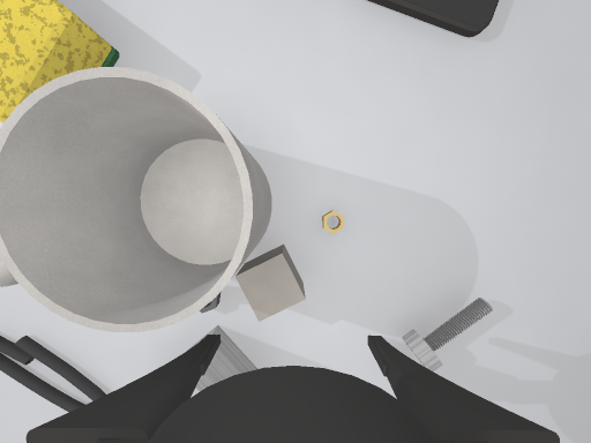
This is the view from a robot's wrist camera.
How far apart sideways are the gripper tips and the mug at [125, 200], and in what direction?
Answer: Just about 97 millimetres left.
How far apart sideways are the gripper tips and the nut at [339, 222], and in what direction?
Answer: Just about 29 millimetres right.
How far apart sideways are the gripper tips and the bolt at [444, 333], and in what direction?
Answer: Just about 94 millimetres right.
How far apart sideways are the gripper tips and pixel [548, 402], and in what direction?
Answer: Just about 181 millimetres right.
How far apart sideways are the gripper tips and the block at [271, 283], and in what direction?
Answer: Just about 12 millimetres left.
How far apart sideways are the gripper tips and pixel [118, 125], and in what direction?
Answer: Just about 76 millimetres left.
